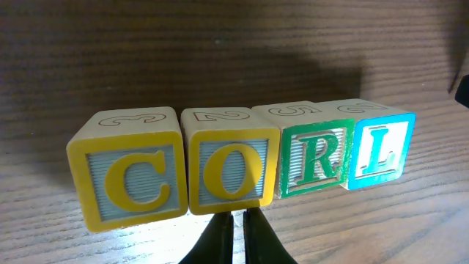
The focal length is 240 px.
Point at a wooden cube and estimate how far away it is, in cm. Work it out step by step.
Location: (126, 150)
Edges: (73, 176), (183, 155)
Size in pixels = √((183 - 73)² + (176 - 155)²) = 112 px
Real size ≈ 2.9 cm
Depth = focal length × real size / size in pixels = 240 × 2.9 / 112 = 6.2 cm
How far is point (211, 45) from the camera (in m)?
0.09
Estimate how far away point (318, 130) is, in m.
0.08
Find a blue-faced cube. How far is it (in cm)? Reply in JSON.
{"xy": [385, 124], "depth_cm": 8.8}
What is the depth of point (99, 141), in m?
0.06
